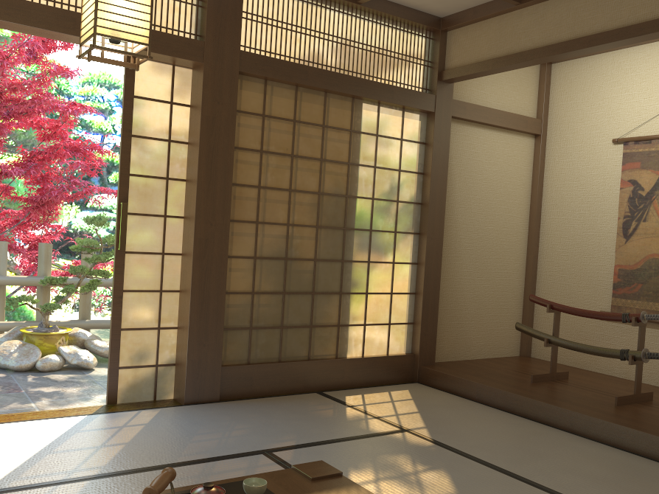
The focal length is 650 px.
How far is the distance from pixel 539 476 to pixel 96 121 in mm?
8678

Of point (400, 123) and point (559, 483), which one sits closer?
point (559, 483)

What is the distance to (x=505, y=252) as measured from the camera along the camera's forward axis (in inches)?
239

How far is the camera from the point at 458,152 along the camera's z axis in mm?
5659

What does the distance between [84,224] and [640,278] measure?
7816 millimetres

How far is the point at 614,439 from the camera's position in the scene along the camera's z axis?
13.1ft

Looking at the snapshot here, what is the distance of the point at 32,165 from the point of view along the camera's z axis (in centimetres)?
668

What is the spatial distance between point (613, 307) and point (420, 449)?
2.74 m

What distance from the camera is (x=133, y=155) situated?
4.18 metres

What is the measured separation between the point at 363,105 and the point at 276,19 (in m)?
0.94

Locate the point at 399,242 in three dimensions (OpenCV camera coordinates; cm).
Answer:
(57, -3, 535)

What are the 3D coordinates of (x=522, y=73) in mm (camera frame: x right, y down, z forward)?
(1780, -1598, 6073)

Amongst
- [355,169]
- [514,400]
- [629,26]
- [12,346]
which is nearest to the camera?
[629,26]

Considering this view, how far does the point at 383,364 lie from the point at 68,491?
294 centimetres

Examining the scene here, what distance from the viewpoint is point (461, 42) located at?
527 centimetres

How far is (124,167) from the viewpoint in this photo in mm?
4141

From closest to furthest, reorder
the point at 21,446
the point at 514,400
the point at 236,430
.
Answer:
the point at 21,446 → the point at 236,430 → the point at 514,400

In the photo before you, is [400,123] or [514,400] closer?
[514,400]

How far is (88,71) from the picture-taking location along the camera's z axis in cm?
989

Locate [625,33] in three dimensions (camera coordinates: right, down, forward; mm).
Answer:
(1822, -1314, 4078)

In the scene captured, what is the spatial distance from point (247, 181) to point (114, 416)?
176 centimetres

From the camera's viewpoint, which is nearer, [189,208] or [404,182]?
[189,208]

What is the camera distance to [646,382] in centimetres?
532
